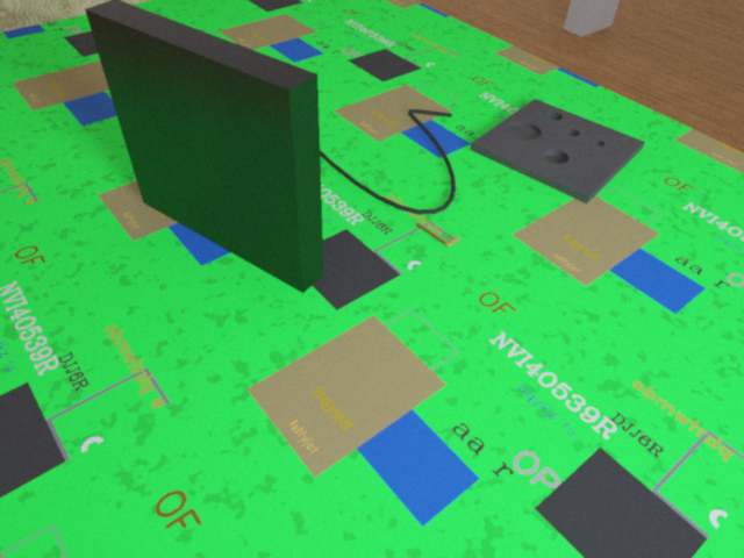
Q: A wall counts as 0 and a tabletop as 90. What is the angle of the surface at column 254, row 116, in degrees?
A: 0
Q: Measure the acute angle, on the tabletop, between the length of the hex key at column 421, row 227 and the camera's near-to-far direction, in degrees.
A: 45
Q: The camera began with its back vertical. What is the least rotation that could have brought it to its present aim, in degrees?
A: 45
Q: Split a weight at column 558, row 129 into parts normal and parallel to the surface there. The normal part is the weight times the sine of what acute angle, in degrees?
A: 89
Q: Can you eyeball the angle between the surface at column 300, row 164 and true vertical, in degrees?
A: 0
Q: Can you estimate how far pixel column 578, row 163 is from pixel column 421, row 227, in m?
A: 0.18
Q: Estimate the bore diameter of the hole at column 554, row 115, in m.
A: 0.02
